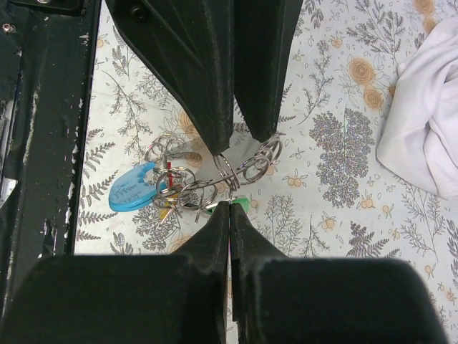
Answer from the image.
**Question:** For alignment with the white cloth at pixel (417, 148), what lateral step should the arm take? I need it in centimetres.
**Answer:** Best guess: 23.7 cm to the right.

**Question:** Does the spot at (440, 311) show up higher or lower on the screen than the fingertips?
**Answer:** In the 2D image, the spot at (440, 311) appears lower than the fingertips.

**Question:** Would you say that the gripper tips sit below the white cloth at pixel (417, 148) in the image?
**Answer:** Yes.

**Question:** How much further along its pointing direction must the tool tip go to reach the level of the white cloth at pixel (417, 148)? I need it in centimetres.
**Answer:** 17.2 cm forward.

